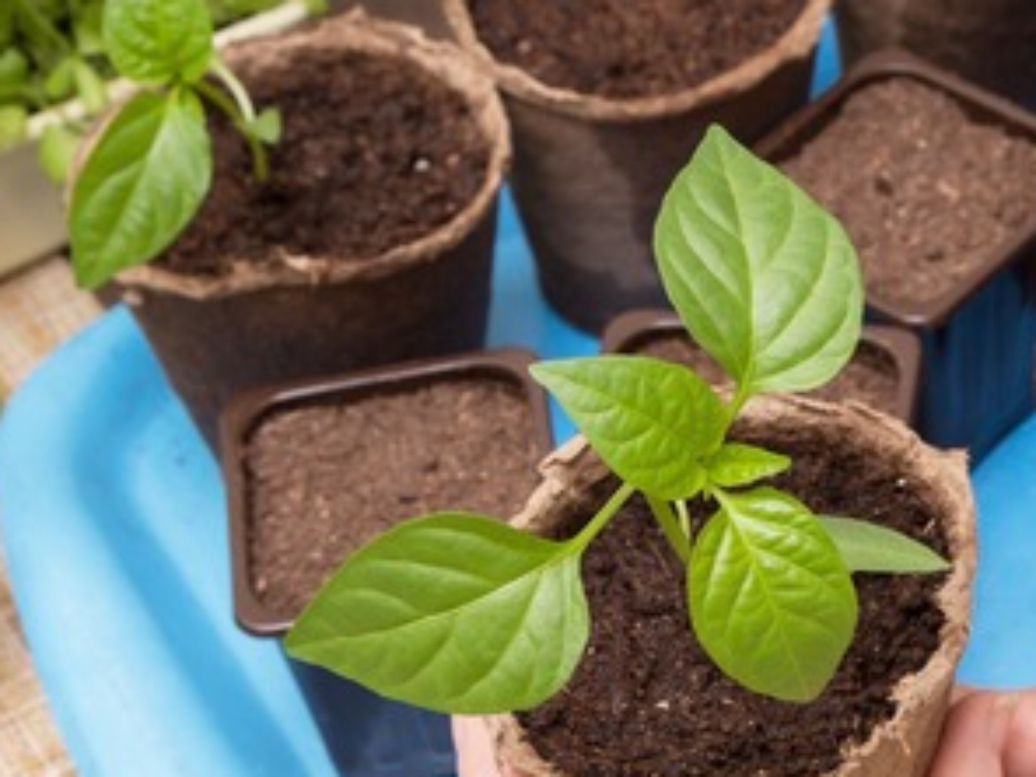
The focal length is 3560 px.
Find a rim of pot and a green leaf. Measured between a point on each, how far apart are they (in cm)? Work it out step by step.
Rim of pot: pixel (908, 691), depth ≈ 57.2 cm
Green leaf: pixel (453, 617), depth ≈ 52.5 cm
Offset in the image plane ≈ 7.1 cm
Depth offset = 57.2 − 52.5 = 4.7 cm
Distance = √(offset in the image plane² + depth offset²) = √(7.1² + 4.7²) = 8.5 cm
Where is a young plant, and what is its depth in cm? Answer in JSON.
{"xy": [659, 453], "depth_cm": 53.7}
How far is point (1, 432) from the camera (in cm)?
76.6
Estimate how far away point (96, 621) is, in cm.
73.5
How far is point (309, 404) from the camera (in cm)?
71.4
